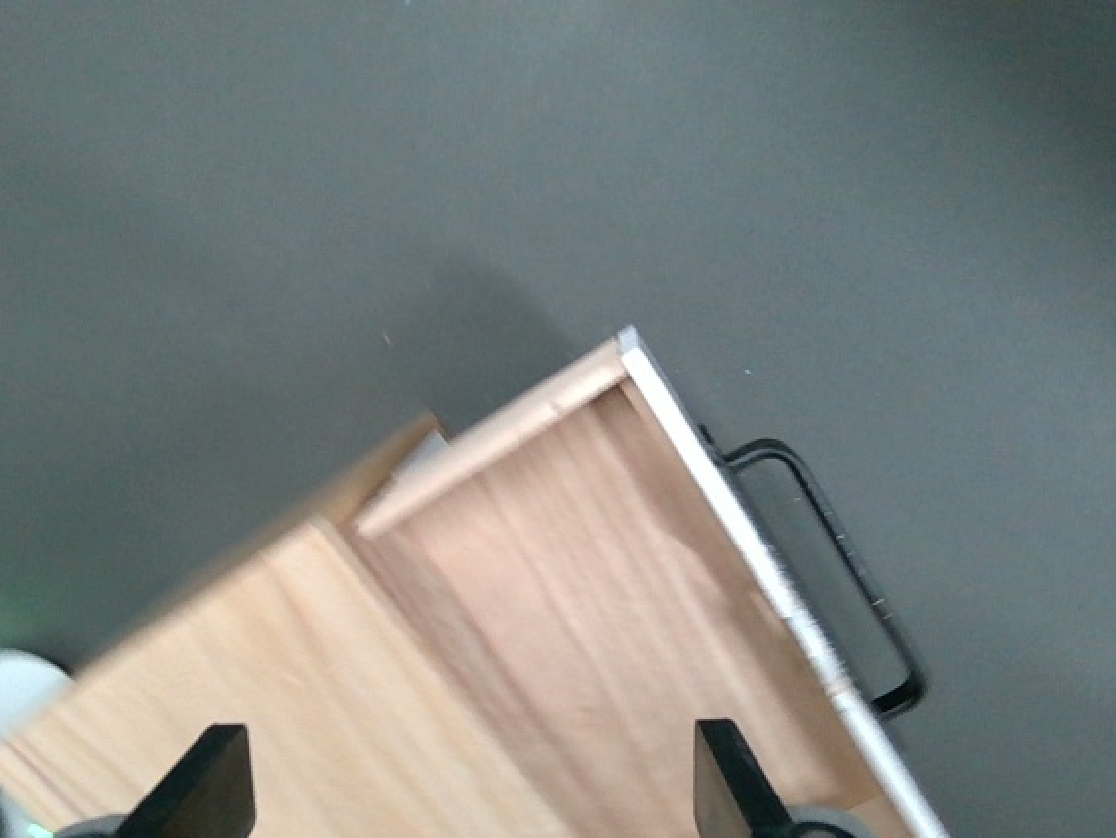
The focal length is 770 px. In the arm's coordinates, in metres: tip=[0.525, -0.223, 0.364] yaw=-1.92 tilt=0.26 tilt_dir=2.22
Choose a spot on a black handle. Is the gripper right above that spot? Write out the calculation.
Black handle: at (897, 700)
Going straight down, the gripper lands at: (570, 463)
Offset right in the picture ≈ 0.169 m
Offset up in the picture ≈ -0.116 m
Picture right, in the arm's axes = (cos(yaw), sin(yaw)) = (cos(-1.92), sin(-1.92)) = (-0.342, -0.940)
Picture up, in the arm's axes = (-sin(yaw), cos(yaw)) = (0.940, -0.342)
Move = offset right · picture right + offset up · picture up = 0.169 · (-0.342, -0.940) + (-0.116) · (0.940, -0.342) = (-0.167, -0.119) m
New position = tip + move = (0.525, -0.223) + (-0.167, -0.119) = (0.358, -0.342) m
Distance to move = √((-0.167)² + (-0.119)²) = 0.205 m
Lined up (within 0.02 m)? 0.205 ≥ 0.02, so no
